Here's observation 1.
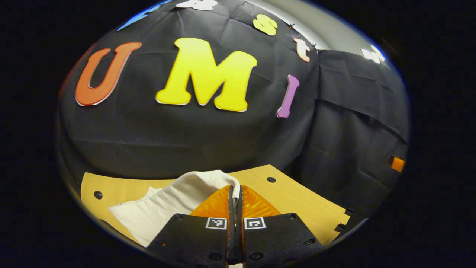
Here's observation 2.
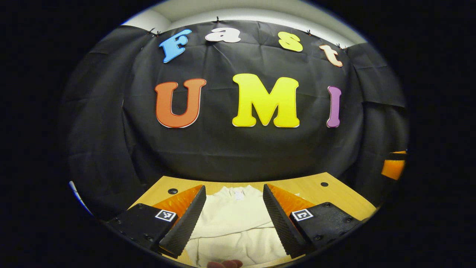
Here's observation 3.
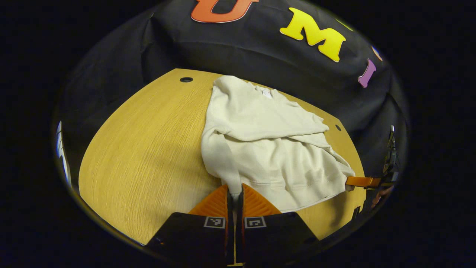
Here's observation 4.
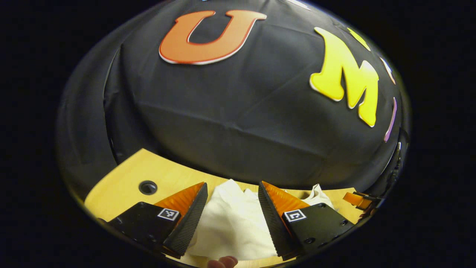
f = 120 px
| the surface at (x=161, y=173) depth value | 0.294m. |
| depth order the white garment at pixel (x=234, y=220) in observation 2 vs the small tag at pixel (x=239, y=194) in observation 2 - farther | The small tag. |
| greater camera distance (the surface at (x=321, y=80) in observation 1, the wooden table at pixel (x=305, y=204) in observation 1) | The surface at (x=321, y=80) in observation 1. |
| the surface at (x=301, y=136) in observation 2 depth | 0.584m. |
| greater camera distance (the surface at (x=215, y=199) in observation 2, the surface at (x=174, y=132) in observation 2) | The surface at (x=174, y=132) in observation 2. |
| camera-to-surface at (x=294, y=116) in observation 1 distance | 0.701m. |
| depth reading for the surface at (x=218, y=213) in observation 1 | 0.077m. |
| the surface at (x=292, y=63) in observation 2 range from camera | 0.535m. |
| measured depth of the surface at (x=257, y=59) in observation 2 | 0.517m. |
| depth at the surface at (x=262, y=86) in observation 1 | 0.515m. |
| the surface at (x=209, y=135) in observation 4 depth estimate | 0.288m. |
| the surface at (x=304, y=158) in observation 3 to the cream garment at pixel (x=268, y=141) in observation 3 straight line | 0.095m. |
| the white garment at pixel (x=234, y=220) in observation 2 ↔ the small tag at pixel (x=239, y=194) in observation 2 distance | 0.182m. |
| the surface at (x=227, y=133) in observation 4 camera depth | 0.276m. |
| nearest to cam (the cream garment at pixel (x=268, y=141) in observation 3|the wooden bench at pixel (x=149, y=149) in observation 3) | The wooden bench. |
